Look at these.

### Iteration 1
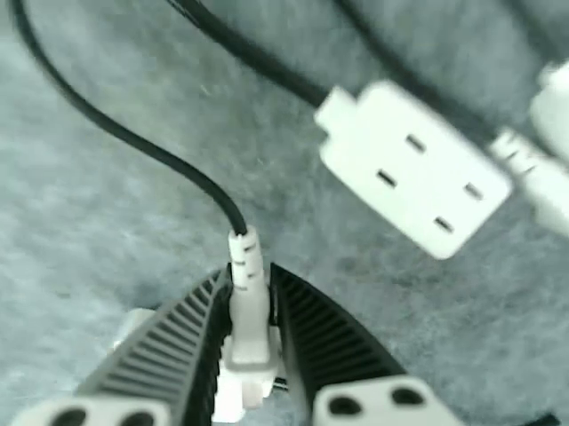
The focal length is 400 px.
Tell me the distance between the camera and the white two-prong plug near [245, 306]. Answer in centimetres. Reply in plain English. Along the camera's viewing axis, the white two-prong plug near [245, 306] is 11.4 cm out.

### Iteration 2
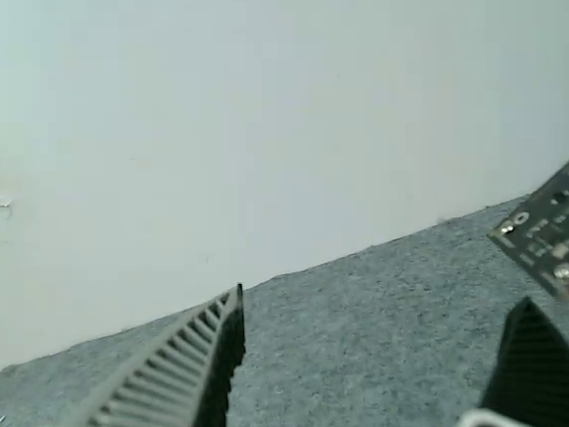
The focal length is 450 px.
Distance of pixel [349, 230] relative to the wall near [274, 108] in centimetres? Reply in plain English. The Euclidean distance from the wall near [274, 108] to pixel [349, 230] measures 14.8 cm.
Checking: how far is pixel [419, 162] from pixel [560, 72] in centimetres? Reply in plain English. From pixel [419, 162] to pixel [560, 72] it is 14.7 cm.
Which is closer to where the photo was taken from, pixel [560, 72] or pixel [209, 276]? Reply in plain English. Between pixel [560, 72] and pixel [209, 276], the lens is nearest to pixel [560, 72].

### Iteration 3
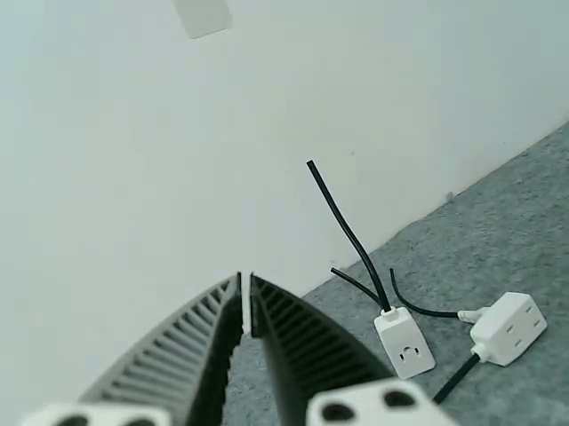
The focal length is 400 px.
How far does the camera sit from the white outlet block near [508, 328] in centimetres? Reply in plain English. From the viewpoint of this photo, the white outlet block near [508, 328] is 27.7 cm away.

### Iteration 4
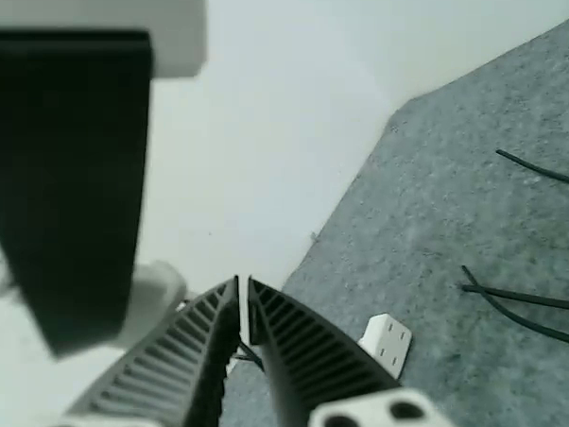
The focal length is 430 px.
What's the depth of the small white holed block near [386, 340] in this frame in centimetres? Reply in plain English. Seen from the camera, the small white holed block near [386, 340] lies at a depth of 32.3 cm.
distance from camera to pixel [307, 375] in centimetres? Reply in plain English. The z-distance from the camera to pixel [307, 375] is 8.6 cm.
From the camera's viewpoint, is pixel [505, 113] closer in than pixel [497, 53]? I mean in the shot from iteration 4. Yes.
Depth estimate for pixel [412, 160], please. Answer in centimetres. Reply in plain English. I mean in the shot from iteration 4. Relative to the camera, pixel [412, 160] sits at a depth of 58.7 cm.
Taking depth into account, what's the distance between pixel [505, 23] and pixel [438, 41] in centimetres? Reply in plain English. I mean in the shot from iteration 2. The vector from pixel [505, 23] to pixel [438, 41] has a length of 6.0 cm.
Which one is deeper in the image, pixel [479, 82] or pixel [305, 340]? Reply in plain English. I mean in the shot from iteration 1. Checking pixel [305, 340] against pixel [479, 82], the farther from the camera turns out to be pixel [479, 82].
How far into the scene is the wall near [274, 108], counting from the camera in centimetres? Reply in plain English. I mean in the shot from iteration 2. The camera is separated from the wall near [274, 108] by 43.4 cm.
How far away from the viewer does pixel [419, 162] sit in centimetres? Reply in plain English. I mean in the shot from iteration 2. The camera depth at pixel [419, 162] is 44.5 cm.
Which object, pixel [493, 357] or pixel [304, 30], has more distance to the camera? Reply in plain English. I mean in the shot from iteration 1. Of pixel [493, 357] and pixel [304, 30], the camera is farther from pixel [493, 357].
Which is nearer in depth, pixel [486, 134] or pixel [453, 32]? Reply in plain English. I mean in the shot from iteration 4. For pixel [486, 134] versus pixel [453, 32], closer to the camera is pixel [486, 134].
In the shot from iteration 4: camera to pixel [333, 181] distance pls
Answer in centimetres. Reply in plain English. The depth of pixel [333, 181] is 67.0 cm.
